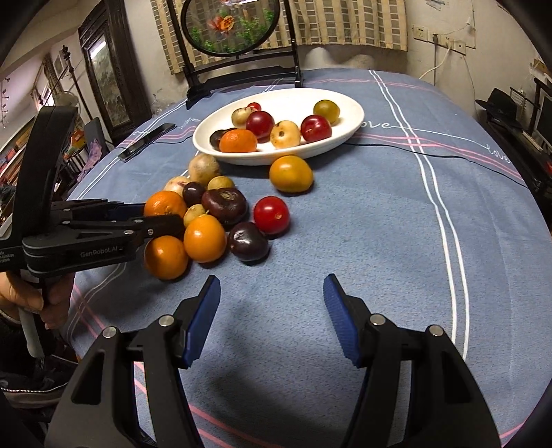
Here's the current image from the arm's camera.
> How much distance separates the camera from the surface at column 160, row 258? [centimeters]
14.9 cm
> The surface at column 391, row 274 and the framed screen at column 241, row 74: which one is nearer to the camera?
the surface at column 391, row 274
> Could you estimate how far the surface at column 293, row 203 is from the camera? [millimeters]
198 mm
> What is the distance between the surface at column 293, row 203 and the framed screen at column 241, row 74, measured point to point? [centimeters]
54.9 cm
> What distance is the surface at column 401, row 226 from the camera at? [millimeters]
156 mm
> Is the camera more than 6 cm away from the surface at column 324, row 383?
yes
